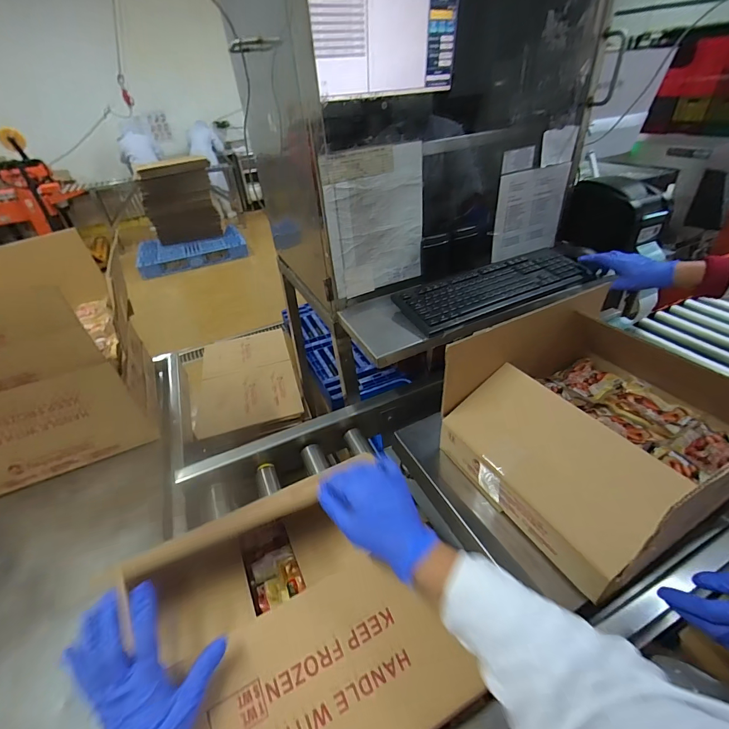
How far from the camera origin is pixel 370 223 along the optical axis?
29.36 inches

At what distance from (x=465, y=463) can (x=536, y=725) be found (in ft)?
1.288

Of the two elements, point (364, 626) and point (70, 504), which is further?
point (70, 504)

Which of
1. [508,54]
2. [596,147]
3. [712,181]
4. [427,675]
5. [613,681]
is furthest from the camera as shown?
[712,181]

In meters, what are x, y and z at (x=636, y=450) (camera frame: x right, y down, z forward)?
(0.367, 0.116, 0.497)

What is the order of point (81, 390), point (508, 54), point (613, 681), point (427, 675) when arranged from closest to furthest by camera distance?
1. point (613, 681)
2. point (427, 675)
3. point (81, 390)
4. point (508, 54)

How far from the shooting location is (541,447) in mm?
569

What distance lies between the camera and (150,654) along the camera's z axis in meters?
0.345

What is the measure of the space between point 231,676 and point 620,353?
80.9 centimetres

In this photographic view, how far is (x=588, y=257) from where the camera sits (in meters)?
0.829

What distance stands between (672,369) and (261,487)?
77.6 cm

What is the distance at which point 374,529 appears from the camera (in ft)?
1.339

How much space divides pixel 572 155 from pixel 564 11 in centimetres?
26.5

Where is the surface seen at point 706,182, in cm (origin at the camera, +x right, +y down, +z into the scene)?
(156.9, -83.3, 168.5)

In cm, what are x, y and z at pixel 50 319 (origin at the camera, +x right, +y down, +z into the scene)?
(-58.0, -8.4, 67.9)

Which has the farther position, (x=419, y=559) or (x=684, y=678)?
(x=684, y=678)

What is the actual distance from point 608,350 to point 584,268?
0.207 meters

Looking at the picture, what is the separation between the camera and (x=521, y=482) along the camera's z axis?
578mm

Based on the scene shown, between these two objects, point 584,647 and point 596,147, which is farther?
point 596,147

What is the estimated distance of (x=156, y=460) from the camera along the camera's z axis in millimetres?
866

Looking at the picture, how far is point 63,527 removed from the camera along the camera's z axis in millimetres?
734

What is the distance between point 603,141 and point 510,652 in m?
1.690

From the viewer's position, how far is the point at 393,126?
3.556 feet
